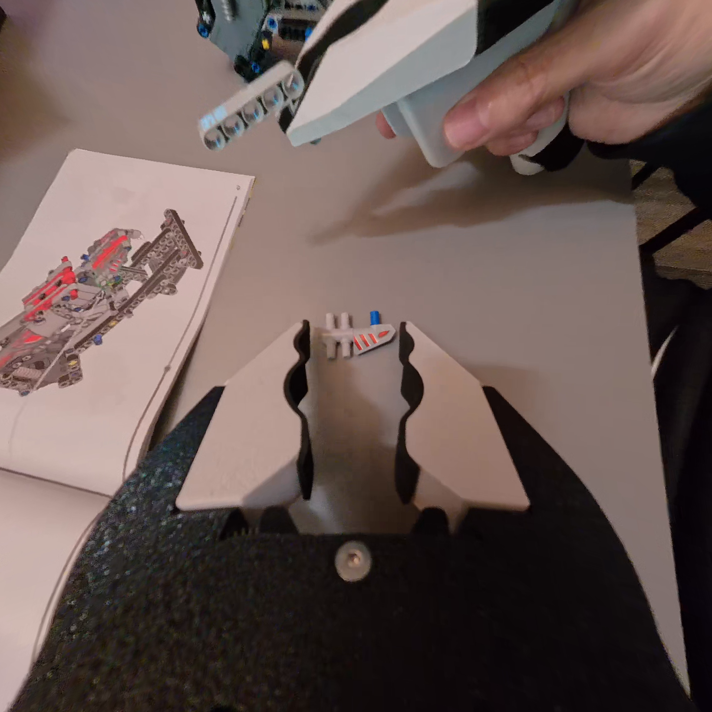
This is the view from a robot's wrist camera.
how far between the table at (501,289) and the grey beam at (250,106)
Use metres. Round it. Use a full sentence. The table at (501,289) and the grey beam at (250,106) sit about 0.14 metres from each other.
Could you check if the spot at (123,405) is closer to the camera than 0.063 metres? No
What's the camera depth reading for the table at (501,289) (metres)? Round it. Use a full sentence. The scene depth at the table at (501,289) is 0.17 metres.
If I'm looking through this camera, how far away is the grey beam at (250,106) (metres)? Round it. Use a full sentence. The depth of the grey beam at (250,106) is 0.10 metres.
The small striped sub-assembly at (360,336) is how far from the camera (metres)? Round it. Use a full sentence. From the lens, the small striped sub-assembly at (360,336) is about 0.16 metres away.
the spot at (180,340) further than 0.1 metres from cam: Yes
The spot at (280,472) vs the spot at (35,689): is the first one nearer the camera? No
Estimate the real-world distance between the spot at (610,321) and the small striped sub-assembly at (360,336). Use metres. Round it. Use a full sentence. The small striped sub-assembly at (360,336) lies at a distance from the spot at (610,321) of about 0.14 metres.
